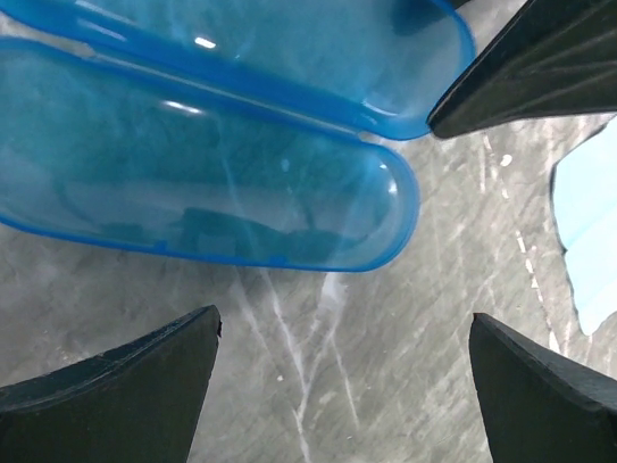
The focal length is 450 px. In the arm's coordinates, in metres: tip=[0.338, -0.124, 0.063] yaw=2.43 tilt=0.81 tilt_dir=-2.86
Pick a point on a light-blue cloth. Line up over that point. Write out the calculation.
Light-blue cloth: pixel (615, 185)
Going straight down, the gripper lands at: (286, 285)
Error right in the picture ≈ 0.237 m
Error up in the picture ≈ 0.039 m
Picture right, in the arm's axes = (cos(yaw), sin(yaw)) = (cos(2.43), sin(2.43)) = (-0.757, 0.653)
Picture up, in the arm's axes = (-sin(yaw), cos(yaw)) = (-0.653, -0.757)
Move = error right · picture right + error up · picture up = 0.237 · (-0.757, 0.653) + 0.039 · (-0.653, -0.757) = (-0.205, 0.125) m
Goal = tip + move = (0.338, -0.124) + (-0.205, 0.125) = (0.133, 0.001) m
Length of the move = √((-0.205)² + 0.125²) = 0.240 m
Lined up to begin with (within 0.02 m)? 0.240 ≥ 0.02, so no
